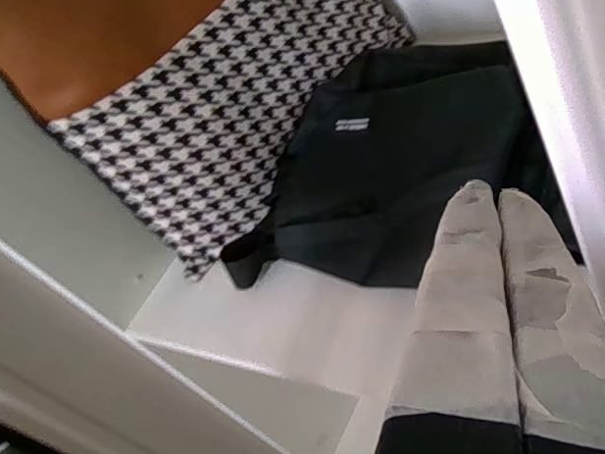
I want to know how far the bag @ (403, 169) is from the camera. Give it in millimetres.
579 mm.
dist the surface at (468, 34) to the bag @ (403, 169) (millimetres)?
299 mm.
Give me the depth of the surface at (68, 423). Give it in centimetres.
75.9 cm.
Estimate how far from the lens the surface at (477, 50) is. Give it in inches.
26.8 in.
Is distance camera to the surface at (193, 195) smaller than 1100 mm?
Yes.
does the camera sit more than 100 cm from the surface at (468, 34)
No.
